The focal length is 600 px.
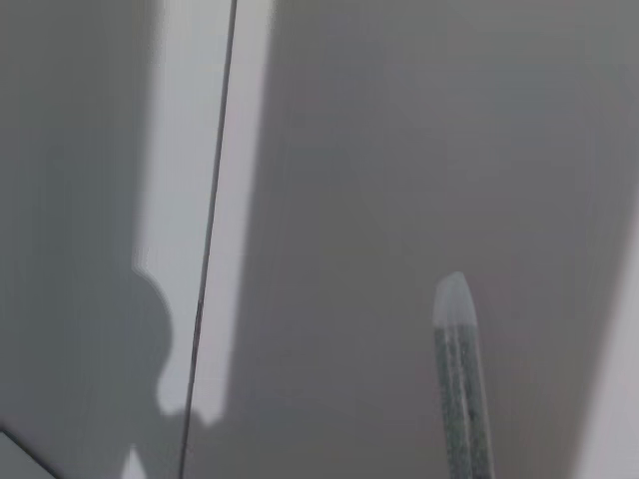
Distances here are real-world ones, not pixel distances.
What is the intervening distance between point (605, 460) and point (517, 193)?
0.396ft

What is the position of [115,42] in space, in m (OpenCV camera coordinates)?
(-0.157, -0.148, 0.455)

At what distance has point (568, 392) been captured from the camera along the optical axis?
267 mm

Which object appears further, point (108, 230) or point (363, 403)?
point (108, 230)

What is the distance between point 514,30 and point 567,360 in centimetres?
14.8

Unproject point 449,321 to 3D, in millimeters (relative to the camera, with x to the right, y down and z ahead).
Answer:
(61, 40, 299)

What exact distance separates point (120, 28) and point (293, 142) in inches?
7.51

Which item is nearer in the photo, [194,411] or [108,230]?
[194,411]

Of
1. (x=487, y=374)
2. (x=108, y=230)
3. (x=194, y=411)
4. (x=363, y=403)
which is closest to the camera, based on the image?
(x=487, y=374)

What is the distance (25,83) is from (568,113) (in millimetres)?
472

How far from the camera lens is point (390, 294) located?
31.9cm

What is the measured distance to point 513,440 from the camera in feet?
0.929

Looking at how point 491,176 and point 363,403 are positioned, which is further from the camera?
point 363,403

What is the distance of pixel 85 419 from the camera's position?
51.2 centimetres

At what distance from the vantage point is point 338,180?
33.6cm

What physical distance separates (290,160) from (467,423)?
0.573ft

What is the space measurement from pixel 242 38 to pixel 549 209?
214 millimetres

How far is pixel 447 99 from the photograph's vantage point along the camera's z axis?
0.963ft

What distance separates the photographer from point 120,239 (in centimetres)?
46.6

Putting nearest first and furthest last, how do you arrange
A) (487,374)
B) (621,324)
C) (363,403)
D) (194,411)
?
(621,324) < (487,374) < (363,403) < (194,411)

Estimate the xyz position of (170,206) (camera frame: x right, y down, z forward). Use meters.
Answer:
(-0.110, -0.025, 0.428)

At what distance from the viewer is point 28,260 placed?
557 mm

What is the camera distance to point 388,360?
0.322 m
